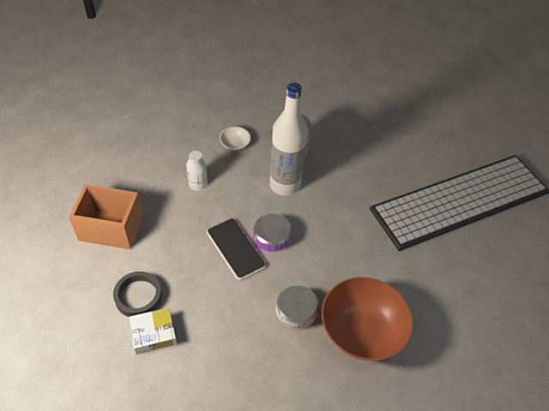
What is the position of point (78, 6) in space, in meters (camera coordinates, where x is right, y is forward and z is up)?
(-0.615, 1.775, 0.626)

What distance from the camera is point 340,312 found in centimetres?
115.5

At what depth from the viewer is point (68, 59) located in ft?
5.302

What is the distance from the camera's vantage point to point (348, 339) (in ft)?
3.693

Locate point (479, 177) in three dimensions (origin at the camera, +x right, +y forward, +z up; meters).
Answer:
(0.504, 1.388, 0.068)

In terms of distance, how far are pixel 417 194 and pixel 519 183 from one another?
265mm

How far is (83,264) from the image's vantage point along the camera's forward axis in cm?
120.8

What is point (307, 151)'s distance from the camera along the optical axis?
144.0 centimetres

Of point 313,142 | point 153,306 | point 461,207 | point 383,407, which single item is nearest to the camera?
point 383,407

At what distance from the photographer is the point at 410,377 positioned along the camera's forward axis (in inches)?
42.86

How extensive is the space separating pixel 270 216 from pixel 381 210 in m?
0.261

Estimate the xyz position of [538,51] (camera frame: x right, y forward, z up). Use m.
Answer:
(0.811, 1.739, 0.474)

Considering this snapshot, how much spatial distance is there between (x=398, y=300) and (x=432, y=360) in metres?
0.132

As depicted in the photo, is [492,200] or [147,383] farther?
[492,200]

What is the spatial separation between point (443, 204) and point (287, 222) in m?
0.381

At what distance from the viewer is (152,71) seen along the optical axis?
1601 millimetres

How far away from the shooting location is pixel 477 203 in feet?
4.391

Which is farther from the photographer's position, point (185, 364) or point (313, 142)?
point (313, 142)

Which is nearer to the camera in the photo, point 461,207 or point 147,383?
point 147,383

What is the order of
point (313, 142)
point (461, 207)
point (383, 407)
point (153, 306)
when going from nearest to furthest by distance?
point (383, 407), point (153, 306), point (461, 207), point (313, 142)

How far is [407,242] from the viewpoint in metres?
1.264

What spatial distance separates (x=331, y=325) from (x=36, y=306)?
1.954ft

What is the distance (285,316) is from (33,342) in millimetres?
492
